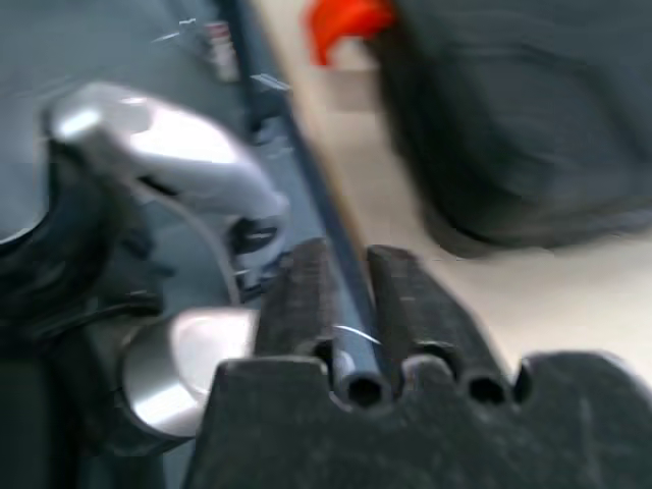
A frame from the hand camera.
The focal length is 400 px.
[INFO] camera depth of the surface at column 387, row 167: 216 millimetres.
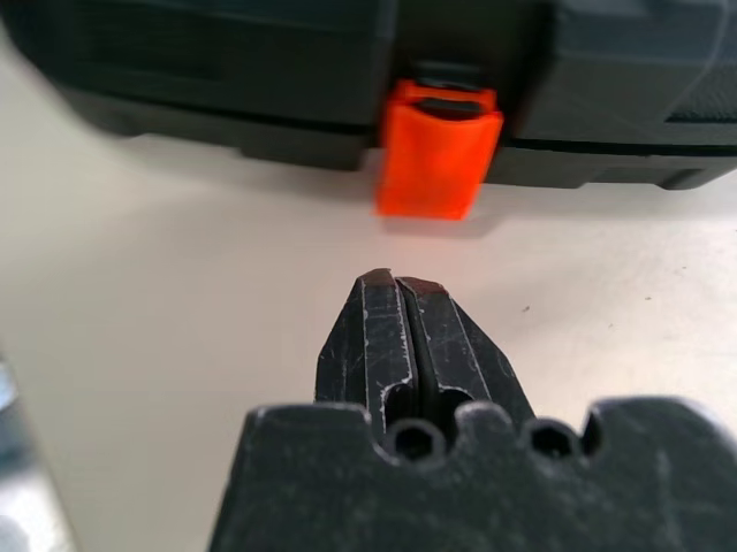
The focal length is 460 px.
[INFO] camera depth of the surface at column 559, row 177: 154 millimetres.
